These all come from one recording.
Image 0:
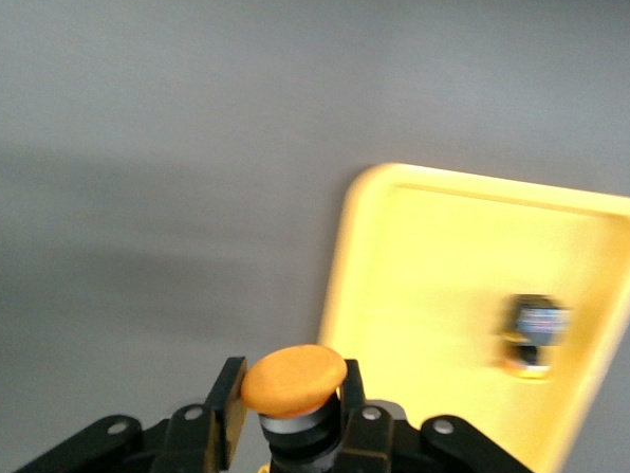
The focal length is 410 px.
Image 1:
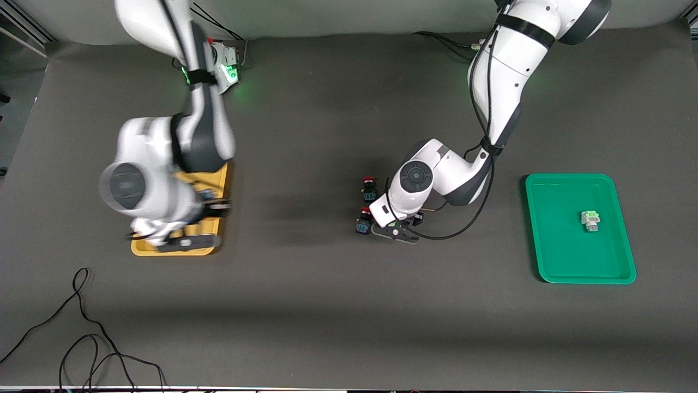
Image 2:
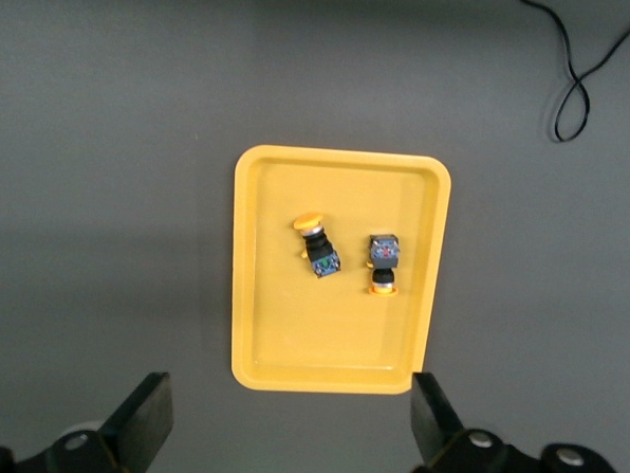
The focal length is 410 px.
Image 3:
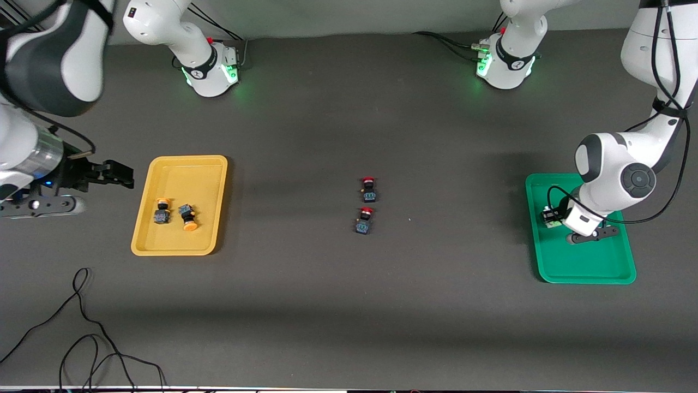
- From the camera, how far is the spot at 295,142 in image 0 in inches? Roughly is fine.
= 13
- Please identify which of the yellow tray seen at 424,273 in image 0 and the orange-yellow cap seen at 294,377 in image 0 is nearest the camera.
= orange-yellow cap
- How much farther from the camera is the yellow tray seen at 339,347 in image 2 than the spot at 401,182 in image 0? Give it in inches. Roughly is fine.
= 11
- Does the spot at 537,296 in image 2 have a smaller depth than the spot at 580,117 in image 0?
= No.
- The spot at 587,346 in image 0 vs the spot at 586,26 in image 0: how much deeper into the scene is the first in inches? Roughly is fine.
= 3
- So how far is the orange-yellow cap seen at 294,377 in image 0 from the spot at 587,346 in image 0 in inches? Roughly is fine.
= 15
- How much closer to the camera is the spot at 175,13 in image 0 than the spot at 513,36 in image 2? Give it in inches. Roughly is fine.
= 8
